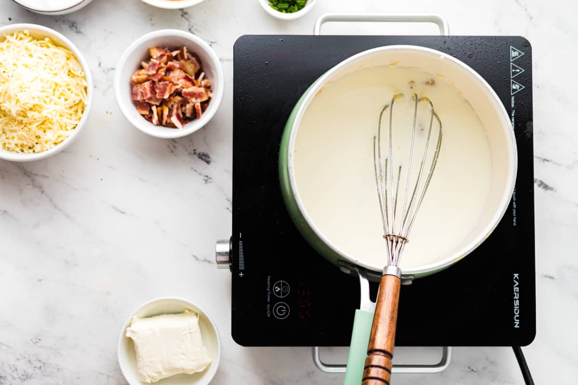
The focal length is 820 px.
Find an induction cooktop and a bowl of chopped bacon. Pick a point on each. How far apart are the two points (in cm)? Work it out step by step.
Induction cooktop: pixel (321, 287), depth ≈ 76.1 cm
Bowl of chopped bacon: pixel (168, 83), depth ≈ 80.9 cm
Offset across the image ≈ 24.6 cm
Depth offset = 80.9 - 76.1 = 4.8 cm
Distance = sqrt(offset across the image^2 + depth offset^2) = sqrt(24.6^2 + 4.8^2) = 25.1 cm
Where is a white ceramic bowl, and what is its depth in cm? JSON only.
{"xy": [142, 55], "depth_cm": 82.0}
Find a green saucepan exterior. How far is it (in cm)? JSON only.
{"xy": [469, 92], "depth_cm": 72.2}
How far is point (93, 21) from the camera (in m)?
0.85
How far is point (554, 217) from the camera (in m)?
0.85
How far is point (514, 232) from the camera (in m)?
0.77
